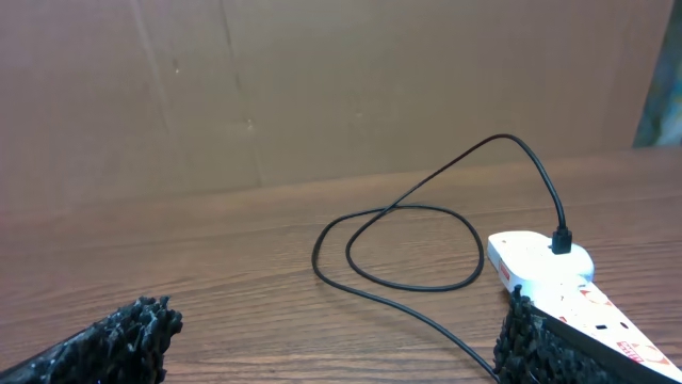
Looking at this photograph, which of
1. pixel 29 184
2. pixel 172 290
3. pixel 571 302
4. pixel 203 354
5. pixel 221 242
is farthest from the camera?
pixel 29 184

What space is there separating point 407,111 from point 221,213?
0.36 meters

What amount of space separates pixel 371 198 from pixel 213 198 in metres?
0.29

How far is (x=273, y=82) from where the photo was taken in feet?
1.89

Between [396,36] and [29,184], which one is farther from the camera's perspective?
[29,184]

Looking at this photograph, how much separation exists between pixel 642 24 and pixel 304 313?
648mm

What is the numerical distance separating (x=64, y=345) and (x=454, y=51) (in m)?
0.59

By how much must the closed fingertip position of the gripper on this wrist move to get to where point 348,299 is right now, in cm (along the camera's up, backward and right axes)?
(-7.7, -26.2, 1.2)

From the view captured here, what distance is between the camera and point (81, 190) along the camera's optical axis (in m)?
0.67

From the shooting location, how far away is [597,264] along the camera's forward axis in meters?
0.36

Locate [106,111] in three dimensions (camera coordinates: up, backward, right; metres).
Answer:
(0.138, -0.602, -0.407)

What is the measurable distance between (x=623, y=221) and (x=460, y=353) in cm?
29.7

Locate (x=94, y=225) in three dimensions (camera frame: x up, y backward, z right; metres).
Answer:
(-0.060, -0.588, -0.418)

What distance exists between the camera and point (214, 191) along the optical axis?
25.86 inches

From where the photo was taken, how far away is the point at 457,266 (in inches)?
15.01

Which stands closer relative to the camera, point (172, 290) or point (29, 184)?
point (172, 290)

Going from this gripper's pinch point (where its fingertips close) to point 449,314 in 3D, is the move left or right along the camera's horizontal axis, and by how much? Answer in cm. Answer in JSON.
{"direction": "right", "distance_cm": 10.4}

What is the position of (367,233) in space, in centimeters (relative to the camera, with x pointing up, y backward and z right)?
(-5.7, -46.3, 3.9)

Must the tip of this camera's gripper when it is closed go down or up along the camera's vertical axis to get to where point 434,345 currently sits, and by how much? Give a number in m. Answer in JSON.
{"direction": "down", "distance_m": 0.097}

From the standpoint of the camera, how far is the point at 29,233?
59.4 centimetres

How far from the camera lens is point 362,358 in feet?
0.96

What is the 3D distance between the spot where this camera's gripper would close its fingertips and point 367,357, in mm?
226

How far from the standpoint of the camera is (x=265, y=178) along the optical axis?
2.114ft

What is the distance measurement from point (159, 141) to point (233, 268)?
329 mm

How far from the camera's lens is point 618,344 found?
24.6cm

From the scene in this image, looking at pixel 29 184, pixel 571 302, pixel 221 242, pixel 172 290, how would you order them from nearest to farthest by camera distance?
pixel 571 302, pixel 172 290, pixel 221 242, pixel 29 184

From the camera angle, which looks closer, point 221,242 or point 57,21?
point 221,242
